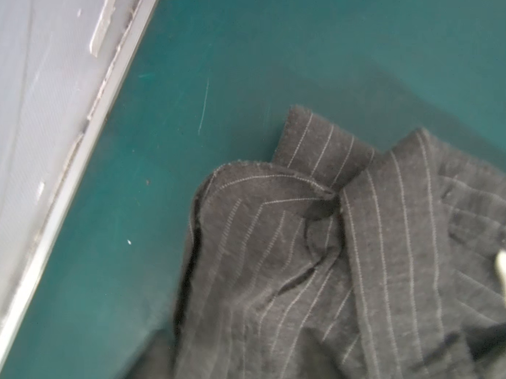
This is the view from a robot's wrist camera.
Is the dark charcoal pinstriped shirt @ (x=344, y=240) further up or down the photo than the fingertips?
Up
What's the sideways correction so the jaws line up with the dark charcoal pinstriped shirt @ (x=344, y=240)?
Right by 5.8 cm
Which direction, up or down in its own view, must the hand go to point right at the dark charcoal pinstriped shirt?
Up
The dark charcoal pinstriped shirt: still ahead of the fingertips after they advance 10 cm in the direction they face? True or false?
False
